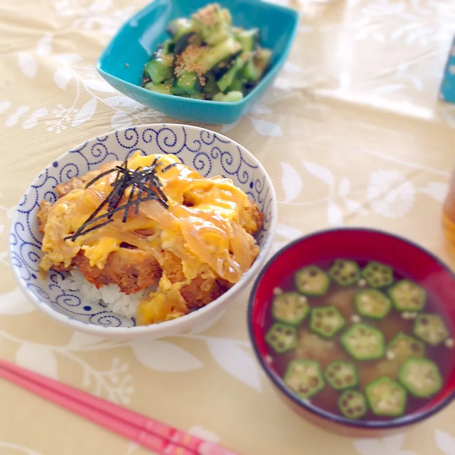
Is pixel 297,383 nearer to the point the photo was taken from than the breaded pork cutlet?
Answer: yes
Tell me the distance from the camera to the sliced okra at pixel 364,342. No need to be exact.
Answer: 323 mm
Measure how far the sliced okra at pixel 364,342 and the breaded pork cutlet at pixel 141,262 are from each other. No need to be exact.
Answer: 132 mm
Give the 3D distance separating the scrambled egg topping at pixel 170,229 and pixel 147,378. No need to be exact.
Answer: 86 mm
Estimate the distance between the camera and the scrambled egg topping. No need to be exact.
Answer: 360 mm
